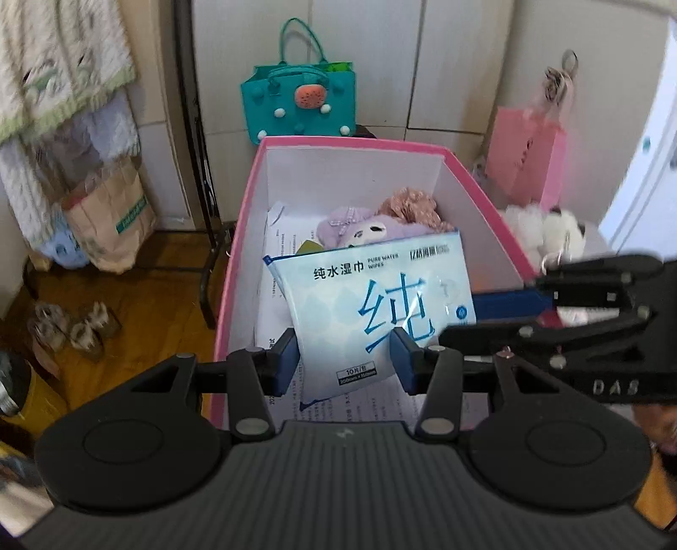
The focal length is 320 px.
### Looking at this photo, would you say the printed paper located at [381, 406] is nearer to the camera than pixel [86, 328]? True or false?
True.

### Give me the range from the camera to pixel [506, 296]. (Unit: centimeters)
Roughly 16.9 centimeters.

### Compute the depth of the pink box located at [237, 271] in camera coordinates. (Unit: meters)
Roughly 0.186 meters.

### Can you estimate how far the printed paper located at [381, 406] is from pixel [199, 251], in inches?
Roughly 48.4 inches.

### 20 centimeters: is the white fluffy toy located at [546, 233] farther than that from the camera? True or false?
True.

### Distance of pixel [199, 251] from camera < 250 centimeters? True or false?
True.

